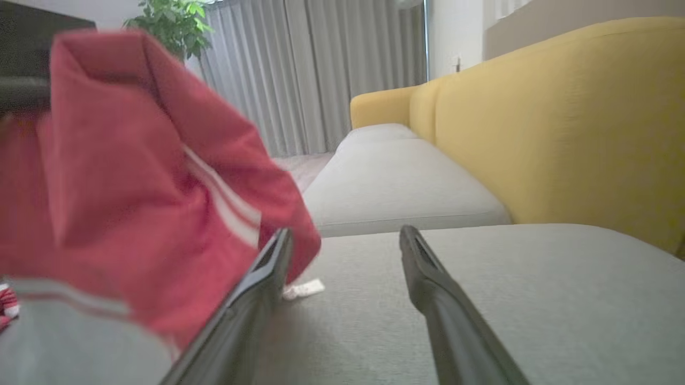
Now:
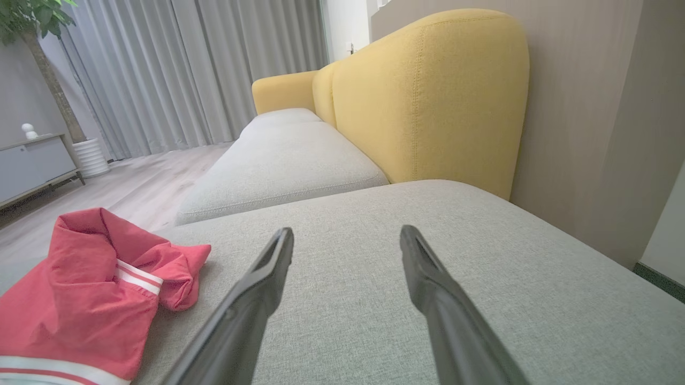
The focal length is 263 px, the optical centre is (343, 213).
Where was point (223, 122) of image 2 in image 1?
[320, 134]
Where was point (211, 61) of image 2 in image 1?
[316, 78]
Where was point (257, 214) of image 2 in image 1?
[370, 243]
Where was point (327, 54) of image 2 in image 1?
[428, 69]
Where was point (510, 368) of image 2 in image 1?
on the gripper
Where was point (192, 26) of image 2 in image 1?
[303, 47]
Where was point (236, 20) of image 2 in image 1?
[343, 40]
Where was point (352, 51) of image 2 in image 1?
[458, 66]
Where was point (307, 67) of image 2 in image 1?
[405, 83]
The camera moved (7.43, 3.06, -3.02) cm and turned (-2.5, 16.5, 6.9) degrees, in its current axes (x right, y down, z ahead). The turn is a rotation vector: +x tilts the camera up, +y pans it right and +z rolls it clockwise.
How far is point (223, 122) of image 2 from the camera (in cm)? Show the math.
Match in image 1: (320, 134)
Lens distortion: small
Without the rotation = (320, 134) rotated by (2.5, -16.5, -6.9) degrees = (227, 123)
Shift in x = 227 - 223 = 4 px, too small to triangulate
Depth by eye: about 344.1 cm
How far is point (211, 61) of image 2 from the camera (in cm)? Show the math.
Match in image 1: (316, 78)
Lens distortion: small
Without the rotation = (316, 78) rotated by (2.5, -16.5, -6.9) degrees = (214, 60)
Shift in x = 214 - 211 = 3 px, too small to triangulate
Depth by eye: about 315.2 cm
